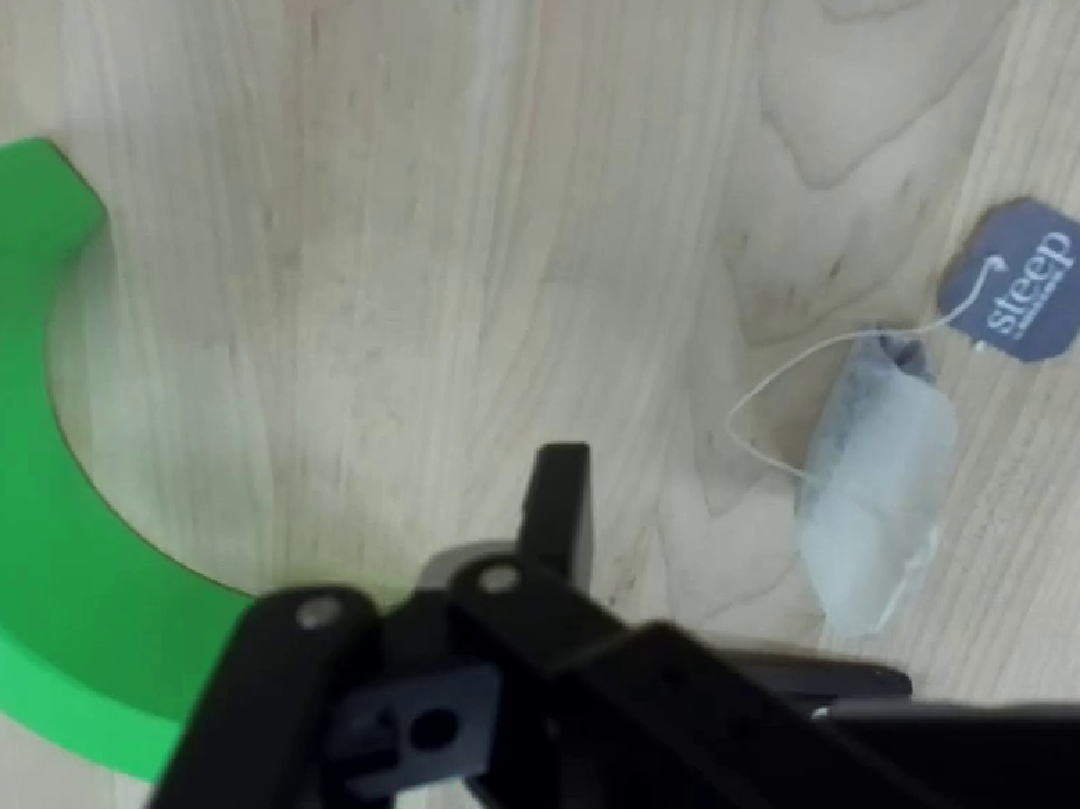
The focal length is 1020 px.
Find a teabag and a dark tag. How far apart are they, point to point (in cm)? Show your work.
Teabag: at (878, 462), depth ≈ 18.1 cm
Dark tag: at (1051, 272), depth ≈ 19.1 cm
Gap in the image plane ≈ 4.9 cm
Depth gap = 19.1 − 18.1 = 1.0 cm
Distance = √(gap in the image plane² + depth gap²) = √(4.9² + 1.0²) = 5.0 cm
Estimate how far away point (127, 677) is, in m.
0.207
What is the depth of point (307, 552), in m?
0.234
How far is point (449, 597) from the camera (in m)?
0.112
